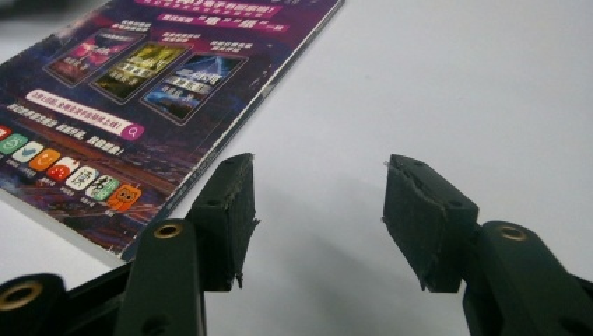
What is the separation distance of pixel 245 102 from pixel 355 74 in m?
0.07

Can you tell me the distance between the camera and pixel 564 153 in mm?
150

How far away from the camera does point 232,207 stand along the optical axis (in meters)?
0.08

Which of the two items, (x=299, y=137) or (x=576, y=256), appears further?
(x=299, y=137)

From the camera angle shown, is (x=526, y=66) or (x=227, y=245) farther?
(x=526, y=66)

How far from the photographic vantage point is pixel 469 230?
0.07 m

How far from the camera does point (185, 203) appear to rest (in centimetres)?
14.5

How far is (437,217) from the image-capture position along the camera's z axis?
0.07 meters

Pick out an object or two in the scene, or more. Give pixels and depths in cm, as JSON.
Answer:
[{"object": "magazine", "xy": [140, 90], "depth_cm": 19.0}]

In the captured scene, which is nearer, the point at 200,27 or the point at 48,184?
the point at 48,184

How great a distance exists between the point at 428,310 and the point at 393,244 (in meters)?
0.03

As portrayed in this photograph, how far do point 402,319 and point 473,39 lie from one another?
0.666 feet

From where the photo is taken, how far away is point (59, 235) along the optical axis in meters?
0.14

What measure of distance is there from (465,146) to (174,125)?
0.16m

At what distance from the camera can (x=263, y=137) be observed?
168mm

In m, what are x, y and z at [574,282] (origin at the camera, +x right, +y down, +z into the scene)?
(0.050, 0.020, 0.054)

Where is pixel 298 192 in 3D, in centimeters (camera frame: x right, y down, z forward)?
(0.1, 1.2, 14.4)

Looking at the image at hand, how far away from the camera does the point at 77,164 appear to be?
0.15 meters
